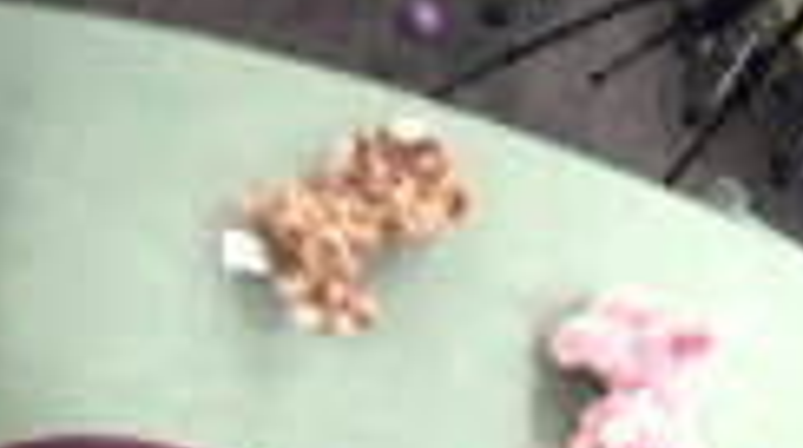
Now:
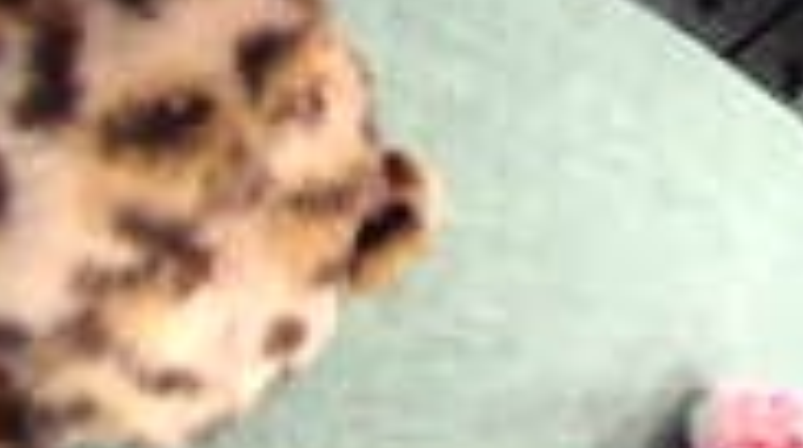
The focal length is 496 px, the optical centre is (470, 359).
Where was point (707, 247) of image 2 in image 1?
[581, 254]
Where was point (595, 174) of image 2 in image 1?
[524, 225]
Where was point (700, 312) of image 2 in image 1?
[580, 281]
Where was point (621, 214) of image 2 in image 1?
[536, 239]
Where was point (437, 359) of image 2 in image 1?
[468, 282]
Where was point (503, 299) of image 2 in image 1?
[490, 265]
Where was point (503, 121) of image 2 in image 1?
[488, 208]
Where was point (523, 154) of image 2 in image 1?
[496, 219]
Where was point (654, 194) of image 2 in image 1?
[552, 232]
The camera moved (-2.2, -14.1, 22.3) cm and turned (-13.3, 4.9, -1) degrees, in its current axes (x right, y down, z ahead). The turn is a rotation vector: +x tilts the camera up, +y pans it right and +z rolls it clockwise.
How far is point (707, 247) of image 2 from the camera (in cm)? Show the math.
In image 1: (581, 254)
Lens distortion: too large to triangulate
Depth ≈ 16.7 cm
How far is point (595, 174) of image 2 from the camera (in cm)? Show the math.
In image 1: (524, 225)
Lens distortion: too large to triangulate
Depth ≈ 13.8 cm
